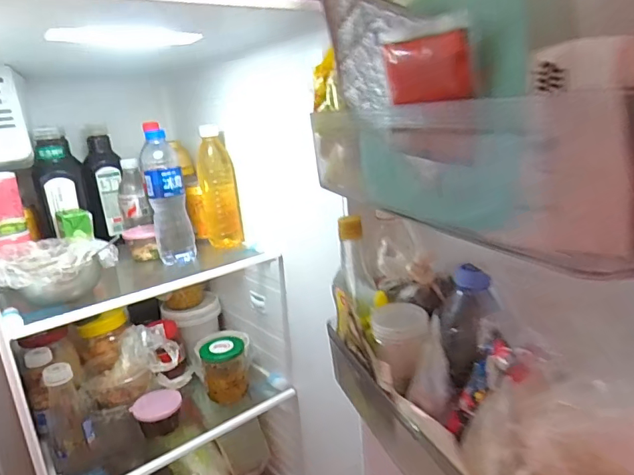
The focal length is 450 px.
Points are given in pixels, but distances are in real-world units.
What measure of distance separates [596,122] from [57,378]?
78.6cm

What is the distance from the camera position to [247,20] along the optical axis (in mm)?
733

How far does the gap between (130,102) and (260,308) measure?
528 millimetres

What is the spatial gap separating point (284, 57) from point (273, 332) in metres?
0.502

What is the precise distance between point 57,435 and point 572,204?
83.3 cm

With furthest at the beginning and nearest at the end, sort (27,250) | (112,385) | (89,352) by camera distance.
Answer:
(89,352), (112,385), (27,250)

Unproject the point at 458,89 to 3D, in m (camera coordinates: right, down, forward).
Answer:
(0.085, -0.089, 0.273)

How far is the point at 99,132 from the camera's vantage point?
2.889ft

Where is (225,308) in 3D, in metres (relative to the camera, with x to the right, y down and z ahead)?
(-0.207, 0.162, 1.030)

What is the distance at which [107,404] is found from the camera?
79.7cm

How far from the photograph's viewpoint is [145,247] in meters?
0.814

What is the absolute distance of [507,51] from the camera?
0.245 meters

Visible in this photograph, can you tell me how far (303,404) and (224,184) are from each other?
451mm

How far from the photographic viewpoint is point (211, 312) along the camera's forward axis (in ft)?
3.320

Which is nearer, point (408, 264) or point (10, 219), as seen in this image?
point (408, 264)

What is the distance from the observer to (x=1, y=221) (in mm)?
689

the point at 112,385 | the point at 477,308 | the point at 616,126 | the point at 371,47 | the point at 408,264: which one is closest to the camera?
the point at 616,126

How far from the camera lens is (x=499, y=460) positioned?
0.324 metres

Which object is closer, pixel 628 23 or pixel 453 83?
pixel 628 23

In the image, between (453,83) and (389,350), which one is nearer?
(453,83)

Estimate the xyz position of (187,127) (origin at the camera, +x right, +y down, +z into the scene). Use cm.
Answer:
(-29.4, -24.9, 102.1)

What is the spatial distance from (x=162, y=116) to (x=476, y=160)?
33.97 inches

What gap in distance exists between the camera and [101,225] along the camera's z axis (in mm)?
898
